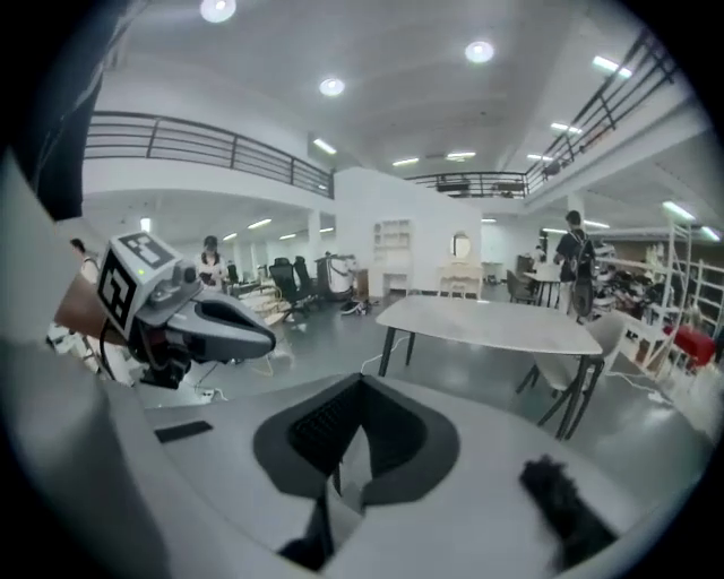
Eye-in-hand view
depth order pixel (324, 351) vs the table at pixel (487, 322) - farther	pixel (324, 351)
